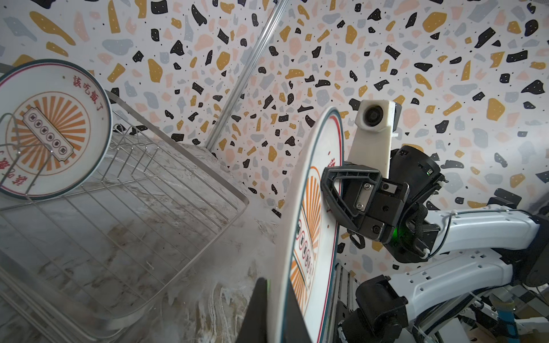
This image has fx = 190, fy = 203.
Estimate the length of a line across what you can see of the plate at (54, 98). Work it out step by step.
Actual size ≈ 17.1 cm
Edge pixels: (56, 59), (56, 196)
Apparent size = 196 − 59 = 137 px
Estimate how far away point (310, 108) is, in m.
0.779
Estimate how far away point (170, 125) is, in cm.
71.2
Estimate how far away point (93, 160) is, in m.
0.253
